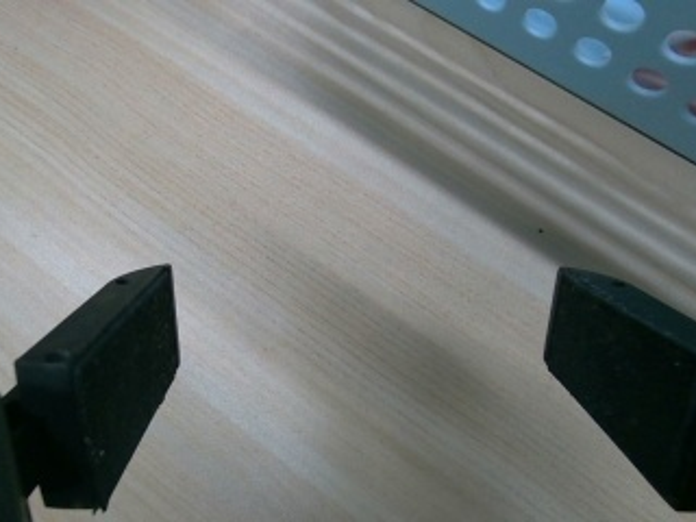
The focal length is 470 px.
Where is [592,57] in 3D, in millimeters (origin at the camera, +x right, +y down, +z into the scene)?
(62, -52, 124)

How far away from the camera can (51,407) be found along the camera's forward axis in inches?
2.36

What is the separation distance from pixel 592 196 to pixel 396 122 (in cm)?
6.1

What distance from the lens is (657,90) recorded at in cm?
12.1

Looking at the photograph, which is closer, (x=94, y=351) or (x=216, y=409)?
(x=94, y=351)

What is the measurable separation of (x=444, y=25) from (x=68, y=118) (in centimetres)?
13.0

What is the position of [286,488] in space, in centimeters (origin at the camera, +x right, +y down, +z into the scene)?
(-1.8, 6.7, 13.7)

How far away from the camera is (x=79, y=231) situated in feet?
0.499

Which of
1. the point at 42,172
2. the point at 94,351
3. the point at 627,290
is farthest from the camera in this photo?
the point at 42,172

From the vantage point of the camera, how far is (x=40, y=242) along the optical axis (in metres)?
0.153

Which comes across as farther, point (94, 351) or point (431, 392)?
point (431, 392)

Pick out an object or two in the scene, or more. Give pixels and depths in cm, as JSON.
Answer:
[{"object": "blue perforated basket", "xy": [644, 66], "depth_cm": 11.6}]

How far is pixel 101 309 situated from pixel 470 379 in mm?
101

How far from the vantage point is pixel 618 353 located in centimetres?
8.0

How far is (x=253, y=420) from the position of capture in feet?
0.460

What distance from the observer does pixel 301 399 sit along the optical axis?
5.51 inches

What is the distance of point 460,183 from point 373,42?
0.177 feet

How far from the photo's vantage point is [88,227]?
152 mm
